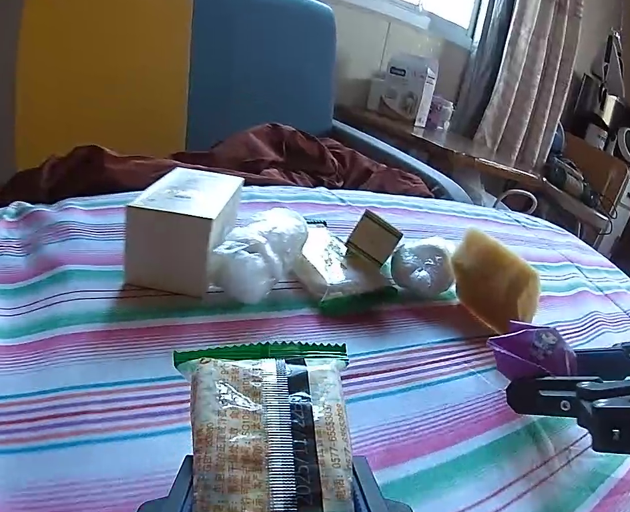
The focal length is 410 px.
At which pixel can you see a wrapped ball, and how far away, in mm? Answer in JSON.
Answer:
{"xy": [424, 268], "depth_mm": 288}

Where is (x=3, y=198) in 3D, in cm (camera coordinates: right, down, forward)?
(-32.0, -8.3, 34.2)

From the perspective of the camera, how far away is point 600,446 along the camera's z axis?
11.6cm

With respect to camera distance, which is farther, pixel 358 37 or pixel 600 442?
pixel 358 37

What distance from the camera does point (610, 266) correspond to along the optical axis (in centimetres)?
61.3

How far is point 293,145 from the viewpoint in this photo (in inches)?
24.93

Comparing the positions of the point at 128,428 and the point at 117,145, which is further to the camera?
the point at 117,145

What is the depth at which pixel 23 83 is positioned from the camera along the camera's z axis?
63.8 centimetres

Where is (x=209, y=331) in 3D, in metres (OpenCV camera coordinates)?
(-0.055, 0.038, 0.205)

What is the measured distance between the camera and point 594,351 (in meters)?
0.20

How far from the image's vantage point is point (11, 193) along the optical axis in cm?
34.5

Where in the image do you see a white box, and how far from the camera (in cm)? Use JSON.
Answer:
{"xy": [180, 231], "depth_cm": 21.5}

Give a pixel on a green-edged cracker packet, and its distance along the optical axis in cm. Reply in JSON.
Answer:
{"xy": [267, 492], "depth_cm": 8.4}

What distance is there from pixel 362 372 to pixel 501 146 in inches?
64.16

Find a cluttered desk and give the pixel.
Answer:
(491, 161)

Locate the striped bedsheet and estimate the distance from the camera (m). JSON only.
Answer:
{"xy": [17, 412], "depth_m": 0.128}

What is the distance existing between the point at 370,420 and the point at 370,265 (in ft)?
0.40

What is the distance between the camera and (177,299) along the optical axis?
22.3 centimetres

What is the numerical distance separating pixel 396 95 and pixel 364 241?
1134mm

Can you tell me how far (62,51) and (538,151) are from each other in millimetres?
1676

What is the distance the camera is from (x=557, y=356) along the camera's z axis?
0.584ft

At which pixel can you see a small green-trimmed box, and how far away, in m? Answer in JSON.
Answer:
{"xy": [374, 241], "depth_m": 0.272}

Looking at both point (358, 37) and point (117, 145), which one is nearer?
point (117, 145)
